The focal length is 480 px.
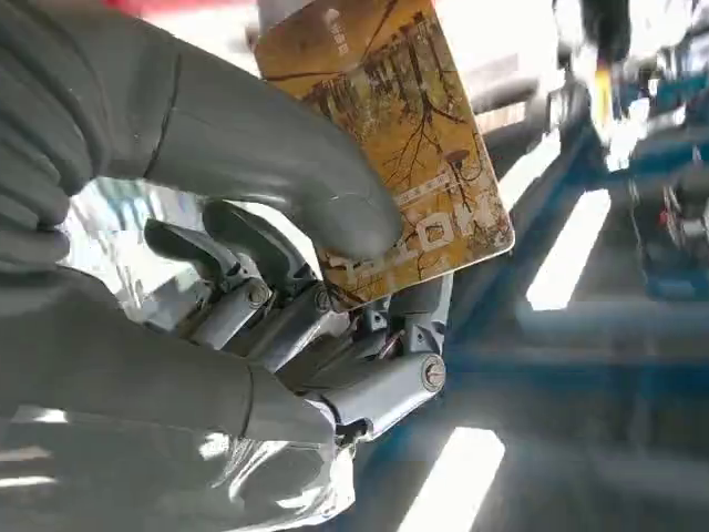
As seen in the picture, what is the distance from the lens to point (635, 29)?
153.0 cm

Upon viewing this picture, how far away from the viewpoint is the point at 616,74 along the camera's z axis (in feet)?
5.438

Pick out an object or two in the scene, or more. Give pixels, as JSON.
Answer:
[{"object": "card", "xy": [396, 145]}]

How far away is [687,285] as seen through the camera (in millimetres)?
1828

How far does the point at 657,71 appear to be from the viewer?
5.591 feet

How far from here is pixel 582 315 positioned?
7.642 feet

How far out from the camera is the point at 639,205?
1925mm

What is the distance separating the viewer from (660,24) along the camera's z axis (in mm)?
1527

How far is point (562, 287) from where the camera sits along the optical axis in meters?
2.659
